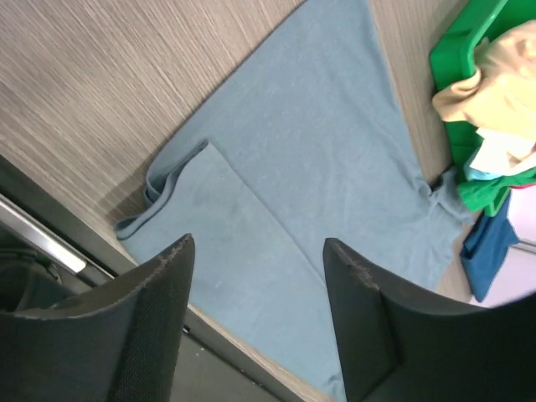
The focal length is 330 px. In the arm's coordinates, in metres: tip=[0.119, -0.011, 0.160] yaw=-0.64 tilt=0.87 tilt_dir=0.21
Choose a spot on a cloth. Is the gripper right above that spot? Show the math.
Cloth: pixel (496, 100)
Going straight down, the gripper lands at: (147, 186)
Error right in the image ≈ 0.435 m
Error up in the image ≈ 0.076 m
Image right, in the arm's axes = (cos(yaw), sin(yaw)) = (cos(-0.64), sin(-0.64)) = (0.802, -0.597)
Image up, in the arm's axes = (-sin(yaw), cos(yaw)) = (0.597, 0.802)
Move = error right * image right + error up * image up = 0.435 * (0.802, -0.597) + 0.076 * (0.597, 0.802) = (0.394, -0.199) m
New position = tip + move = (0.119, -0.011) + (0.394, -0.199) = (0.513, -0.210) m
Length of the move = sqrt(0.394^2 + (-0.199)^2) = 0.441 m
Lined up (within 0.02 m)? 0.441 >= 0.02, so no
